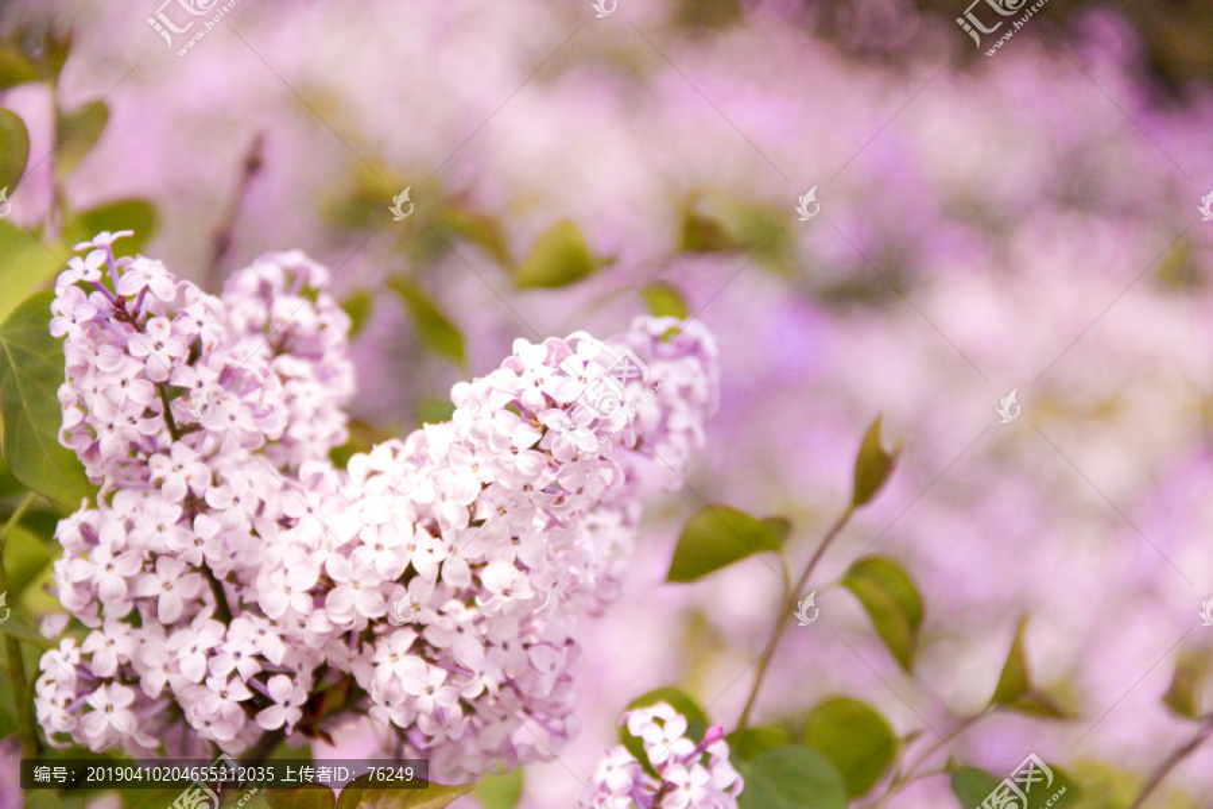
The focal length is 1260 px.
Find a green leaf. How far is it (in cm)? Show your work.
Position in the image: (888, 603)
Endpoints: (865, 557), (913, 664)
Apparent span = √((913 - 865)² + (664 - 557)²) = 117 px
Real span ≈ 3.3 cm
Distance = focal length × real span / apparent span = 1260 × 3.3 / 117 = 35.5 cm
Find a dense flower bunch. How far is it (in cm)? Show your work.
Position in the image: (338, 546)
Endpoints: (58, 530), (678, 482)
Apparent span = √((678 - 58)² + (530 - 482)²) = 622 px
Real span ≈ 14.7 cm
Distance = focal length × real span / apparent span = 1260 × 14.7 / 622 = 29.8 cm
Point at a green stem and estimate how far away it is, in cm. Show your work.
Position in the image: (789, 612)
Endpoints: (737, 728), (848, 507)
Apparent span = √((848 - 737)² + (728 - 507)²) = 247 px
Real span ≈ 7.1 cm
Distance = focal length × real span / apparent span = 1260 × 7.1 / 247 = 36.2 cm
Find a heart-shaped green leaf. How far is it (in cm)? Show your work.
Position in the image: (719, 542)
Endpoints: (670, 562), (776, 523)
Apparent span = √((776 - 670)² + (562 - 523)²) = 113 px
Real span ≈ 3.2 cm
Distance = focal length × real span / apparent span = 1260 × 3.2 / 113 = 35.7 cm
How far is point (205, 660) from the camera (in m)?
0.290
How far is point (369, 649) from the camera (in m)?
0.299
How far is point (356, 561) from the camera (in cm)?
29.1
